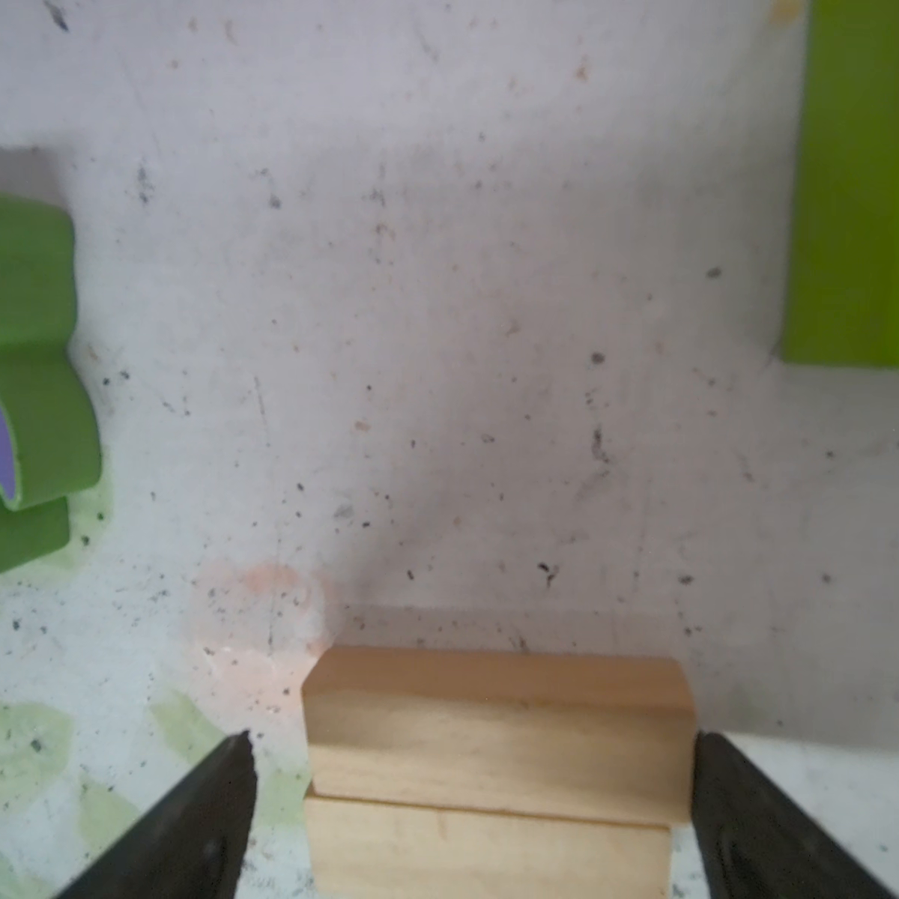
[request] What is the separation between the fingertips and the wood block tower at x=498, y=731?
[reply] My estimate: 0.008m.
